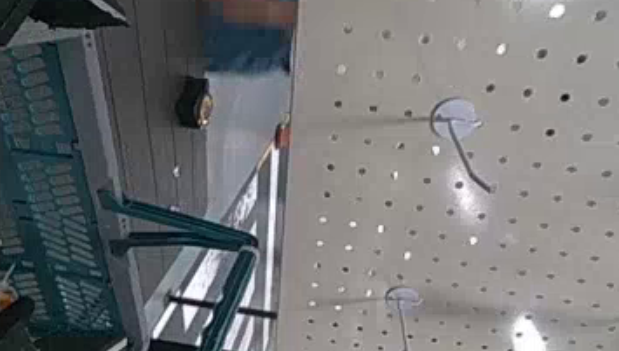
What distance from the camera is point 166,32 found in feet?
2.10

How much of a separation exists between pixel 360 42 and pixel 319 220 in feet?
0.55

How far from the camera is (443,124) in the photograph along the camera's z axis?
311mm

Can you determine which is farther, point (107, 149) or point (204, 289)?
point (204, 289)

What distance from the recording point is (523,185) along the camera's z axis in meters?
0.33

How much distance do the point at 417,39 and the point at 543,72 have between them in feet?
0.32

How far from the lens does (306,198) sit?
36.2 cm

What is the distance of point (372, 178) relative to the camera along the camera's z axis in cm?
34.3

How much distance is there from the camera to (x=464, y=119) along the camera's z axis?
1.007 ft

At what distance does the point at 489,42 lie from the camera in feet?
0.92

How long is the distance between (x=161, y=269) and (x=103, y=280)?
44.4 centimetres

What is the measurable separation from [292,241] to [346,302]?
3.91 inches

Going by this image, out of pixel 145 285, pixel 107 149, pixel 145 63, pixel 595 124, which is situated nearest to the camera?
pixel 107 149

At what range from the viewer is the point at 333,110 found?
1.047ft

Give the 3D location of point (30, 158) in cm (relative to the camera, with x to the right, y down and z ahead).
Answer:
(-20.3, -1.3, 27.7)

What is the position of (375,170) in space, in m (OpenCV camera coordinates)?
(0.059, -0.004, 0.339)

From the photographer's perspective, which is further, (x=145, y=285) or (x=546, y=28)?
(x=145, y=285)

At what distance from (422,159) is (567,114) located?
116mm

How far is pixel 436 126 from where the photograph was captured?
0.31 metres

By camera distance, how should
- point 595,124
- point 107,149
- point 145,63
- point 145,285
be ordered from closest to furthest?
point 107,149 → point 595,124 → point 145,63 → point 145,285

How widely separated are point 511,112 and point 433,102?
0.206ft

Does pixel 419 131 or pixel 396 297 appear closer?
pixel 419 131

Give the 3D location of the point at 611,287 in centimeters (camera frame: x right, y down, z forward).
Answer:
(30.0, 11.1, 36.4)
